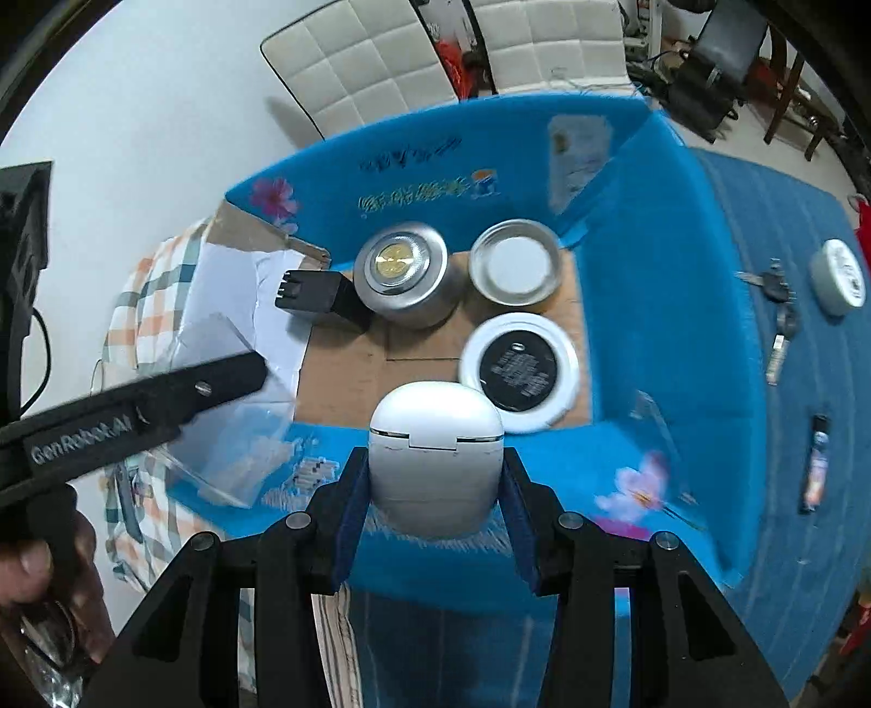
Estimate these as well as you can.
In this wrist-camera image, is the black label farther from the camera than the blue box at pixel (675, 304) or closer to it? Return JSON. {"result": "farther"}
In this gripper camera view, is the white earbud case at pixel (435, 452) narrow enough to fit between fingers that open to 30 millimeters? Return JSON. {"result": false}
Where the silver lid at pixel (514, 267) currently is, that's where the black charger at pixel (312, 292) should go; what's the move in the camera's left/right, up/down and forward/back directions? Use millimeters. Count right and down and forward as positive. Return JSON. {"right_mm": 138, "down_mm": -12, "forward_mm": -14}
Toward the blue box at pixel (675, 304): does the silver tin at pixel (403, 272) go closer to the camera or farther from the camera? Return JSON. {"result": "closer"}
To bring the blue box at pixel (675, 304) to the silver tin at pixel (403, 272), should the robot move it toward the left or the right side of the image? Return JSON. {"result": "left"}
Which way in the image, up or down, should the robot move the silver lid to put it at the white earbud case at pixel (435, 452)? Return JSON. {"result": "down"}
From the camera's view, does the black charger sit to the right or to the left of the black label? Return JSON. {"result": "left"}
